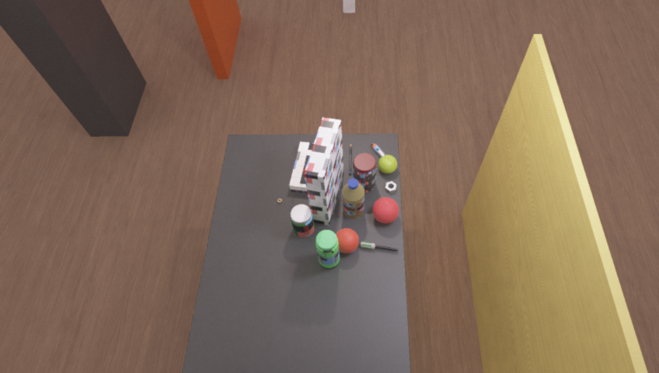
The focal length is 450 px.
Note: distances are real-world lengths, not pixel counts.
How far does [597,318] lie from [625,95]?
1981mm

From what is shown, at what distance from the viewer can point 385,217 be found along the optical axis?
1.363 meters

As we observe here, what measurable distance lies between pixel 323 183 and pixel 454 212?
107.8 centimetres

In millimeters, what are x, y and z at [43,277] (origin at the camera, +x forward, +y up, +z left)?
(2039, -413, 1295)

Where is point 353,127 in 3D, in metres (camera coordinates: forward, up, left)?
(2.397, 0.312, -0.126)

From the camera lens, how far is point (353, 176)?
1.431m

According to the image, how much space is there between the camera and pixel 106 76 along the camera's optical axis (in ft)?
7.343

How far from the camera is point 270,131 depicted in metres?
2.414

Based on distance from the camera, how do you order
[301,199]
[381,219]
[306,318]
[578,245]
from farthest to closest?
[301,199], [381,219], [306,318], [578,245]

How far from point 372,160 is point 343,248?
0.285m

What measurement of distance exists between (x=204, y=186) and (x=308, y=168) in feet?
3.913

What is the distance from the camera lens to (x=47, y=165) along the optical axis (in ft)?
7.796

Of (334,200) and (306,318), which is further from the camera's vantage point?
(334,200)

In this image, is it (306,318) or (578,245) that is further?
(306,318)

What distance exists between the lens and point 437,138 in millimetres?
2328

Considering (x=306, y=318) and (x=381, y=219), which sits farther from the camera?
(x=381, y=219)

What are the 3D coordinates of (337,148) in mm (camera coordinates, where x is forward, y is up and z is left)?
(1315, 110, -24)

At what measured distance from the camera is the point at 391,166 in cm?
147.0

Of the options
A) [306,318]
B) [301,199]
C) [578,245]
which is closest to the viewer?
[578,245]

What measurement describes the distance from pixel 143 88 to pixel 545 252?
231.2 centimetres

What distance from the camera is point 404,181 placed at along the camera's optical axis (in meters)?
2.202

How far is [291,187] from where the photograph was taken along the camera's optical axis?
1.473 meters

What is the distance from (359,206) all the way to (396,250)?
17.3 centimetres
